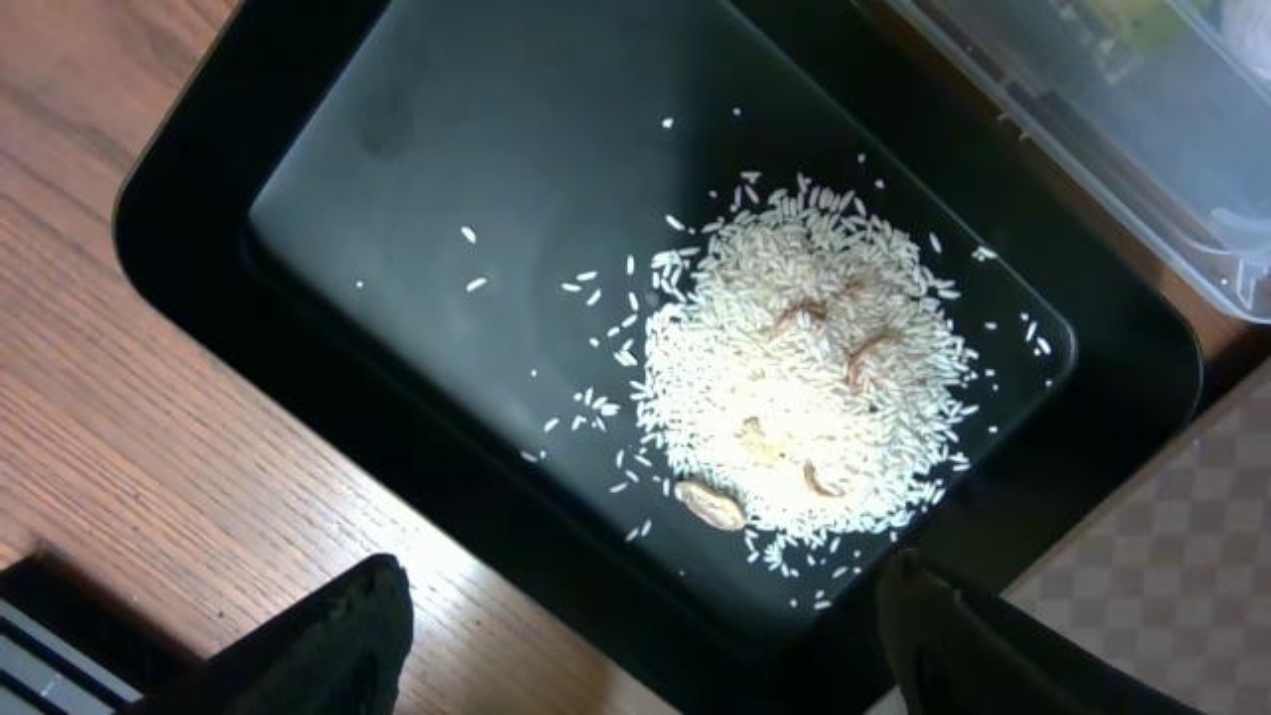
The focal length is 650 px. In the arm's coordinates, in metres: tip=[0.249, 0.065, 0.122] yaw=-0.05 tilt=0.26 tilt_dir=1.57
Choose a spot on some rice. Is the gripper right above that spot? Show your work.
Rice: pixel (805, 364)
Spot straight below the gripper: (642, 384)
Error right in the image: about 0.054 m
Error up in the image: about 0.010 m
Image right, in the arm's axes = (cos(yaw), sin(yaw)) = (cos(-0.05), sin(-0.05)) = (0.999, -0.050)
Image up, in the arm's axes = (-sin(yaw), cos(yaw)) = (0.050, 0.999)
Move = error right * image right + error up * image up = 0.054 * (0.999, -0.050) + 0.010 * (0.050, 0.999) = (0.054, 0.007) m
Goal = tip + move = (0.249, 0.065) + (0.054, 0.007) = (0.303, 0.072) m
Length of the move = sqrt(0.054^2 + 0.007^2) = 0.054 m
Lined up (within 0.02 m)? 0.054 >= 0.02, so no
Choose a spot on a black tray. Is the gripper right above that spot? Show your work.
Black tray: pixel (487, 130)
Spot straight below the gripper: (642, 384)
Error right in the image: about -0.051 m
Error up in the image: about 0.084 m
Image right, in the arm's axes = (cos(yaw), sin(yaw)) = (cos(-0.05), sin(-0.05)) = (0.999, -0.050)
Image up, in the arm's axes = (-sin(yaw), cos(yaw)) = (0.050, 0.999)
Move = error right * image right + error up * image up = -0.051 * (0.999, -0.050) + 0.084 * (0.050, 0.999) = (-0.047, 0.086) m
Goal = tip + move = (0.249, 0.065) + (-0.047, 0.086) = (0.202, 0.151) m
Length of the move = sqrt((-0.047)^2 + 0.086^2) = 0.098 m
Lined up (within 0.02 m)? 0.098 >= 0.02, so no
